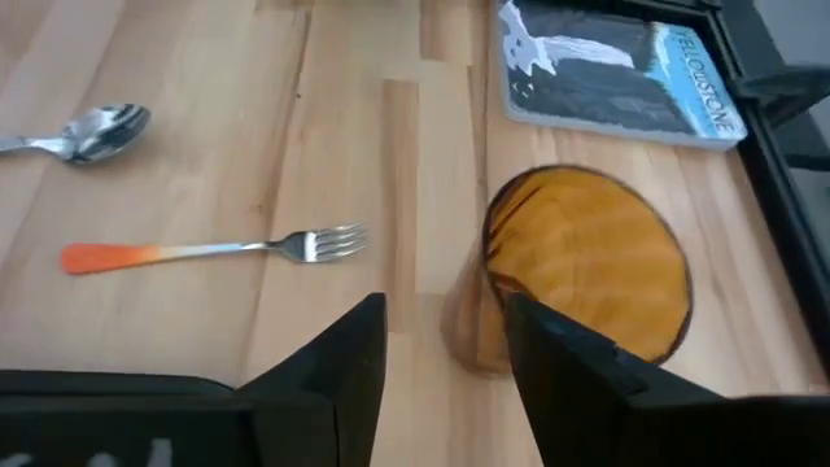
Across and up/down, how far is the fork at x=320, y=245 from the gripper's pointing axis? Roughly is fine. left 70 millimeters and down 44 millimeters
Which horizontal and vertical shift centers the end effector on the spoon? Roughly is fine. left 209 millimeters and up 23 millimeters
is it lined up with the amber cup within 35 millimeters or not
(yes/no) no
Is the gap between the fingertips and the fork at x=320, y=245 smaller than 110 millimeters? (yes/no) no
